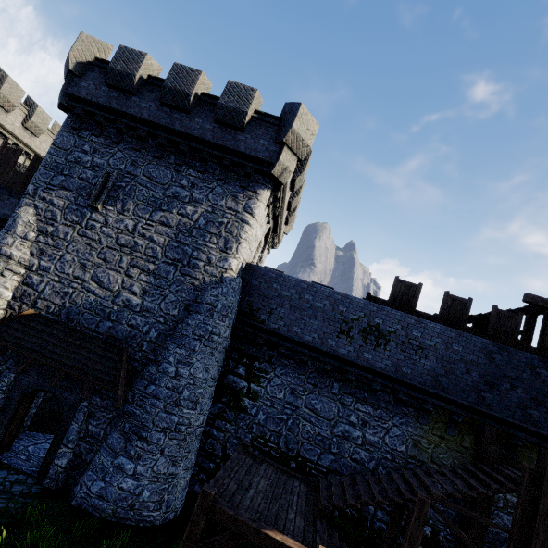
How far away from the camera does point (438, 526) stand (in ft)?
34.7

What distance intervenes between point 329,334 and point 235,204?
674 cm

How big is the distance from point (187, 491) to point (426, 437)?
981 centimetres

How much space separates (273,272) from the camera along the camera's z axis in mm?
13378

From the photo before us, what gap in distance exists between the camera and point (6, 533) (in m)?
7.67

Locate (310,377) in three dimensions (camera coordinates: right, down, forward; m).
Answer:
(1.53, 4.38, 12.48)

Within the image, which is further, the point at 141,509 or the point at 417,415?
the point at 417,415

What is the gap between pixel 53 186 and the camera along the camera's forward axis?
12.6m

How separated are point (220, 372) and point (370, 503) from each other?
7.31 m

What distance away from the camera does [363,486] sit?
30.0 feet

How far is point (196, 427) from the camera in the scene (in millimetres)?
10700

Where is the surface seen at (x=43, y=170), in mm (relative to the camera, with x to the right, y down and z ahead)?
(-10016, -4479, 12702)

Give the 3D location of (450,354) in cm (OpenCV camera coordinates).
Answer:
(676, 312, 1152)

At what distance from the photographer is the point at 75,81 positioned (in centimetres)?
1304

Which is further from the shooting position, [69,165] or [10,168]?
[10,168]

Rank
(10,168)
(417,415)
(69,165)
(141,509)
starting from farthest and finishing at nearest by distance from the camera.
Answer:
(10,168), (69,165), (417,415), (141,509)

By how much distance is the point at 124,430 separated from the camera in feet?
33.9

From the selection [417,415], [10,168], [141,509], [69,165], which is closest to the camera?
[141,509]

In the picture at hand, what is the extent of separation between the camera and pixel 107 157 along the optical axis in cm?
1288

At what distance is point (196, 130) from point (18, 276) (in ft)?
31.0

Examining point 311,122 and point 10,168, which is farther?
point 10,168

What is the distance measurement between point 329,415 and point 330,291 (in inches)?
200

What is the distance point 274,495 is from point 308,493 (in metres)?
1.56
